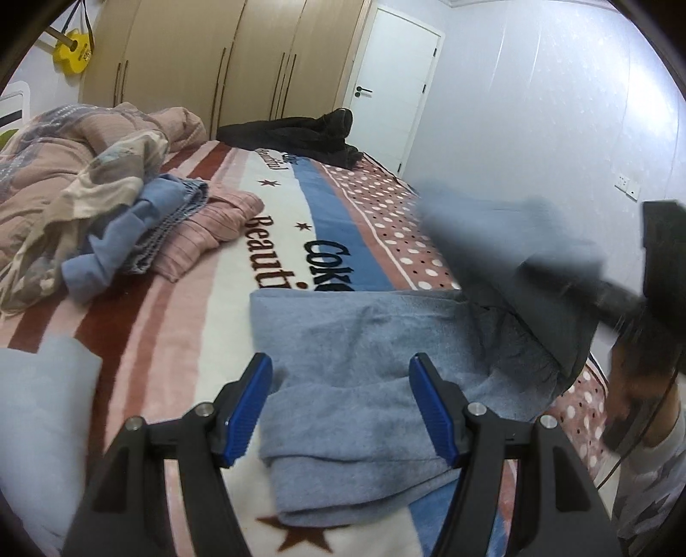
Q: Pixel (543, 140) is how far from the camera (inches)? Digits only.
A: 44.2
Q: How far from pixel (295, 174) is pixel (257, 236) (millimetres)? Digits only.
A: 354
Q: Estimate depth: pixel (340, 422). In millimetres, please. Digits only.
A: 140
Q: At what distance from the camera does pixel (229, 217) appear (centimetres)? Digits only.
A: 31.4
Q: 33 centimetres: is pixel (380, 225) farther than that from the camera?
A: yes
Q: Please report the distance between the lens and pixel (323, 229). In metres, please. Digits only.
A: 0.418
